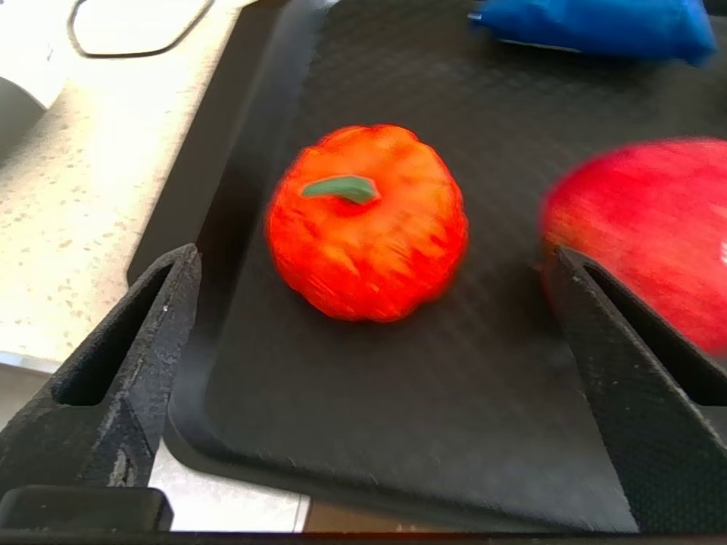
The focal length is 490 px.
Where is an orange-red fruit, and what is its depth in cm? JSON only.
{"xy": [367, 223], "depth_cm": 18.0}
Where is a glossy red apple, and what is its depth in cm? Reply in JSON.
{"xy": [681, 234], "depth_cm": 15.3}
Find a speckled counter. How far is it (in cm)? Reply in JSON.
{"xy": [38, 250], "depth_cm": 26.5}
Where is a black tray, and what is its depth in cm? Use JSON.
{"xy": [379, 424], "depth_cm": 20.6}
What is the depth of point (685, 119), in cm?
25.9
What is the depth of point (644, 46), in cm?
25.1
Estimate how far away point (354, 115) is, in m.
0.292
